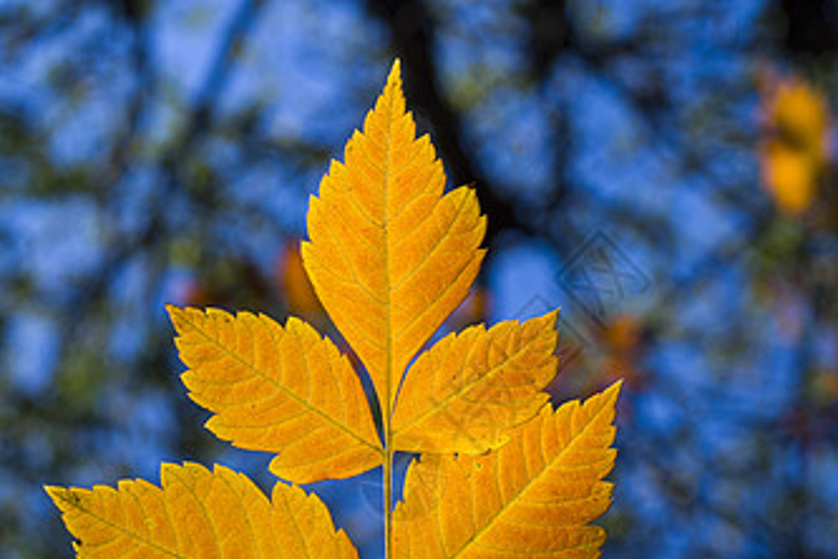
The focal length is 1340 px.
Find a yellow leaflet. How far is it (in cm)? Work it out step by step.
Location: (391, 242)
Endpoints: (388, 416), (396, 64)
Apparent span = sqrt((396 - 388)**2 + (416 - 64)**2) = 352 px
Actual span ~ 5.3 cm
Depth = focal length * actual span / apparent span = 1340 * 5.3 / 352 = 20.2 cm
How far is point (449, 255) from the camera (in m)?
0.201
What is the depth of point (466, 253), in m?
0.201
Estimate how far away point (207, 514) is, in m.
0.201
